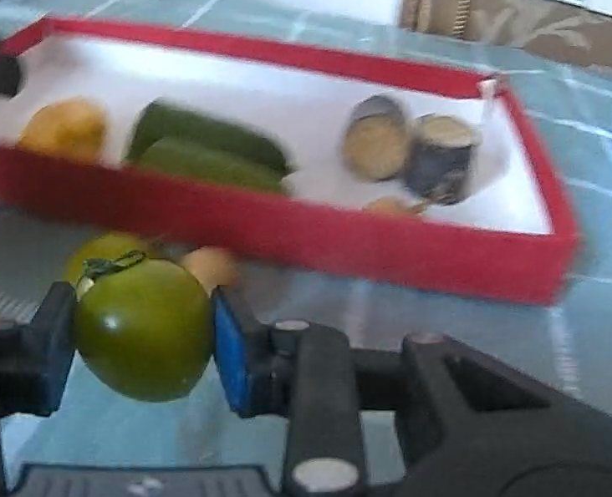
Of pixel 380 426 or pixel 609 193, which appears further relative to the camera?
pixel 609 193

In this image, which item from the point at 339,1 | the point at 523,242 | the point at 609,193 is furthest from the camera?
the point at 339,1

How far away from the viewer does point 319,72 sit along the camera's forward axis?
1.289ft

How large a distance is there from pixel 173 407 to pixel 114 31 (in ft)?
0.956

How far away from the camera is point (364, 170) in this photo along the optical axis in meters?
0.321

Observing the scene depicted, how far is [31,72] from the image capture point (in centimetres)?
36.7

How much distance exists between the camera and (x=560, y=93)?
508mm

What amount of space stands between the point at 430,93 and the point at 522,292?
0.185 metres

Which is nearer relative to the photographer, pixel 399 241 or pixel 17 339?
pixel 17 339

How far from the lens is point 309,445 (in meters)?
0.070

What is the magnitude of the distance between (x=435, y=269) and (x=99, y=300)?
15.8cm

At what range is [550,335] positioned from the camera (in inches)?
9.81

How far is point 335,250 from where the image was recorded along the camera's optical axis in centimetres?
24.6

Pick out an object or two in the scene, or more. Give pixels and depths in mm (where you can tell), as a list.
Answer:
- green tomato [142,338]: 120 mm
- tray [230,215]: 238 mm
- small orange fruit [213,265]

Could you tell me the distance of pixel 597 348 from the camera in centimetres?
24.5

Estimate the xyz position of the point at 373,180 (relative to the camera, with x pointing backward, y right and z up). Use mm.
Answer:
(-324, 36, 34)

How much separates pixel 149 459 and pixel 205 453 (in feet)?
0.055

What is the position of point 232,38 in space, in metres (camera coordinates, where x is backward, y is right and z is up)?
(-0.389, -0.046, 0.137)
